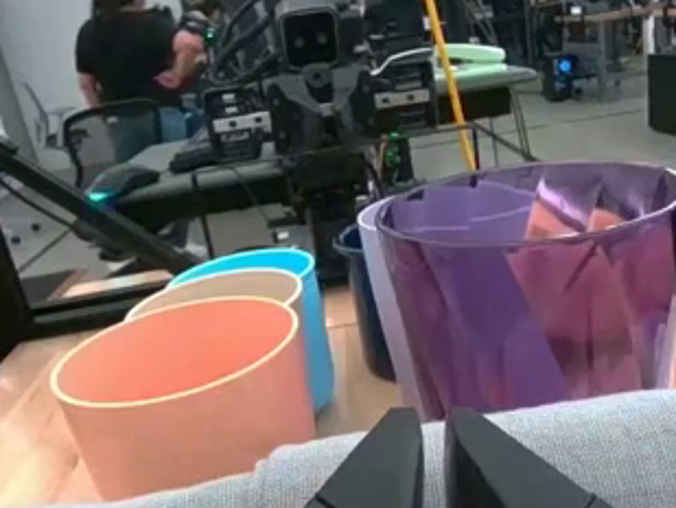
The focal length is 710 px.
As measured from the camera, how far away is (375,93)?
582 mm

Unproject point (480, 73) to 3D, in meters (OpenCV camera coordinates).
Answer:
(0.235, -0.294, 1.188)

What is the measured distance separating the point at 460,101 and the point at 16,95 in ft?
16.946

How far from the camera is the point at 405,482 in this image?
0.253 feet

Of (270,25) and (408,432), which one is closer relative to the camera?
(408,432)

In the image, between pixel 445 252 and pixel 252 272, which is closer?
pixel 445 252

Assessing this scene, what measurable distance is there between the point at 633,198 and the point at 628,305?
0.146 ft

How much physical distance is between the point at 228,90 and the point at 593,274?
18.22 inches

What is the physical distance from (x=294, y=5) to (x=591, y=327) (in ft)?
1.560

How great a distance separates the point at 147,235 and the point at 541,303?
0.655 m

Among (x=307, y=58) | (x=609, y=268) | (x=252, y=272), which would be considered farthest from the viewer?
(x=307, y=58)

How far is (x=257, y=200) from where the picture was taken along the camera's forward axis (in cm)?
120.3

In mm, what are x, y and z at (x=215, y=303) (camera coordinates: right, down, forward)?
(-69, 29, 410)

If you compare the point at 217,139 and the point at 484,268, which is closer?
the point at 484,268

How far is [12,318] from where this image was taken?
78.3 cm

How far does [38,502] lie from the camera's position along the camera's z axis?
1.554ft

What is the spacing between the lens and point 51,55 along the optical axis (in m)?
5.447

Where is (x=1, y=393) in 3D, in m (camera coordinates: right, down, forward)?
(-0.313, 0.130, 0.668)

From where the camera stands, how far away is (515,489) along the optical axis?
0.076m

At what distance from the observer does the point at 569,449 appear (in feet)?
0.358

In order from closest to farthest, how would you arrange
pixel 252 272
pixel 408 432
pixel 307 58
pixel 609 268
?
pixel 408 432, pixel 609 268, pixel 252 272, pixel 307 58

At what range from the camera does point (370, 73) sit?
1.886 ft

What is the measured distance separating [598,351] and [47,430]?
51.2 cm
